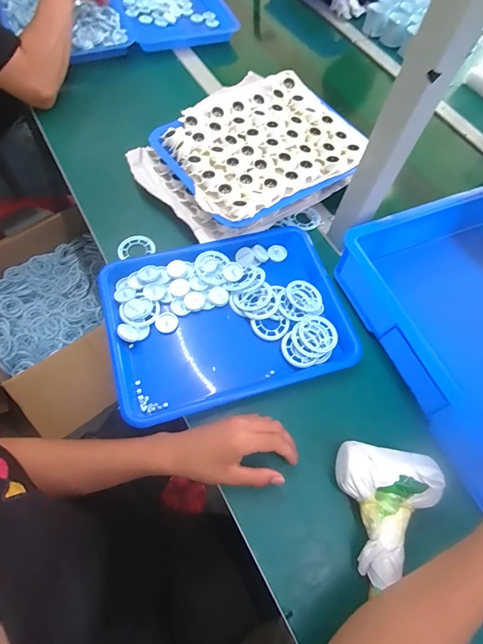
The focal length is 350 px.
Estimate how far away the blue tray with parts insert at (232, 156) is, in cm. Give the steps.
Edges: (165, 203), (330, 107)
Real size ~ 33.7 cm
Size in pixels = sqrt((330 - 165)**2 + (203 - 107)**2) = 191 px
Depth = focal length * real size / size in pixels = 350 * 33.7 / 191 = 61.8 cm
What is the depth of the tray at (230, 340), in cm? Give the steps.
Edges: (110, 360), (336, 292)
Real size ~ 34.9 cm
Size in pixels = sqrt((336 - 110)**2 + (360 - 292)**2) = 236 px
Depth = focal length * real size / size in pixels = 350 * 34.9 / 236 = 51.8 cm
